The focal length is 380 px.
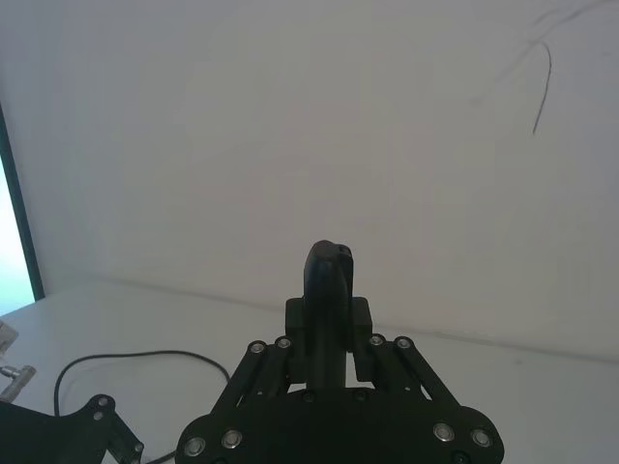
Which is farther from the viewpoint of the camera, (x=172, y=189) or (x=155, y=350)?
(x=172, y=189)

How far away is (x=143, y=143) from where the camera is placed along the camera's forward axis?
2.325 ft

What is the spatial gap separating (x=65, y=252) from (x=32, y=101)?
0.344 meters

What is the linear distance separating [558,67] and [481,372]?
1.288 feet

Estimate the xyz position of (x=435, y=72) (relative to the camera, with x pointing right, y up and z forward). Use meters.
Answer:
(0.172, 0.216, 0.509)

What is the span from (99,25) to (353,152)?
0.507 meters

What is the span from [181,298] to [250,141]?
320mm

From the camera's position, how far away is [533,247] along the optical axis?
529 millimetres

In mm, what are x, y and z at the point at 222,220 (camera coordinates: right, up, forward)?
(-156, 21, 701)

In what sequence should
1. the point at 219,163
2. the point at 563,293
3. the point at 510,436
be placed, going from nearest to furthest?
the point at 510,436, the point at 563,293, the point at 219,163

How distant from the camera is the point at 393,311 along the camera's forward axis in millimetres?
642

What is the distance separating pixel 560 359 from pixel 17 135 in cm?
109.4

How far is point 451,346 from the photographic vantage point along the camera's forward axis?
54.7 centimetres

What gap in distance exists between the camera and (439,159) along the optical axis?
540 mm

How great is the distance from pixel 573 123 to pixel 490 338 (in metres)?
0.321

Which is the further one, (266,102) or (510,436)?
(266,102)

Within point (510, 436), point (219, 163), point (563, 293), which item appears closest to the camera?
point (510, 436)

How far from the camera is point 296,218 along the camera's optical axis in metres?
0.645

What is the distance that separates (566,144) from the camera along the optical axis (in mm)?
476

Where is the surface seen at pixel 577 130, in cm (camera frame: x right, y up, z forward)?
(33.3, 12.6, 46.5)

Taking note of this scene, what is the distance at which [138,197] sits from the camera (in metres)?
0.757

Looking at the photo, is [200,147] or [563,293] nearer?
[563,293]

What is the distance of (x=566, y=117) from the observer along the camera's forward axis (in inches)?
18.39
